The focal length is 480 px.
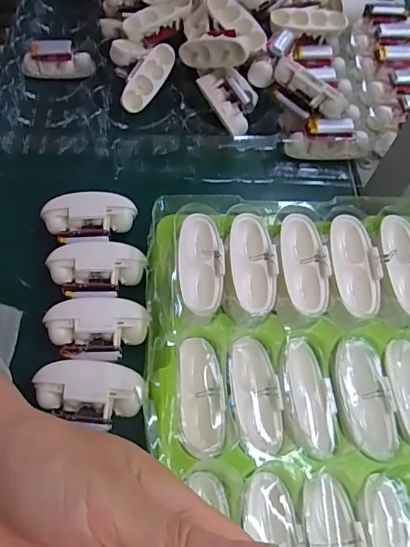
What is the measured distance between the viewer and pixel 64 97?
15.61 inches

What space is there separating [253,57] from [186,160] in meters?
0.104

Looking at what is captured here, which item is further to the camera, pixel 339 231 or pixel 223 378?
pixel 339 231

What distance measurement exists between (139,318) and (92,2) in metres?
0.322

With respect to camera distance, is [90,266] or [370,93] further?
[370,93]

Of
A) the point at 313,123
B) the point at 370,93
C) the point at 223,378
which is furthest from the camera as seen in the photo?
the point at 370,93

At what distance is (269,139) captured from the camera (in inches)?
14.43

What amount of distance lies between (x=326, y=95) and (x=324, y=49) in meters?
0.082

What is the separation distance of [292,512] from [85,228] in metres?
0.209

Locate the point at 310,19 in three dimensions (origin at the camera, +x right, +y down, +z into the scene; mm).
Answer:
(86, -215, 418)

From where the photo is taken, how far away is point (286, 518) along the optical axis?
0.251 metres

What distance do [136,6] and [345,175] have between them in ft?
0.762

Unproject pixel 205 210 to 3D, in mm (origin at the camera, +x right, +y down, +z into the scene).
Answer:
(-1, -40, 306)

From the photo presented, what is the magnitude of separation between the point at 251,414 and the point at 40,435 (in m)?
0.134

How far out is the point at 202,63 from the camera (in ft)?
1.296

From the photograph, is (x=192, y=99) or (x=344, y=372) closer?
(x=344, y=372)

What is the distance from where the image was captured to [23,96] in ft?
1.295

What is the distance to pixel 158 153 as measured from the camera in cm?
37.7

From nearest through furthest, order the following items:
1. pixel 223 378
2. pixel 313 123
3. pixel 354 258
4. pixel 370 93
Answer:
pixel 223 378 < pixel 354 258 < pixel 313 123 < pixel 370 93

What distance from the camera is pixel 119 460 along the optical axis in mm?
172

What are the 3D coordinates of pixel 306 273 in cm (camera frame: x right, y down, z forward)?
(5.9, 0.0, 30.1)

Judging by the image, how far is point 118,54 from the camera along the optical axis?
0.378 meters

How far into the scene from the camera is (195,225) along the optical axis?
30.3cm
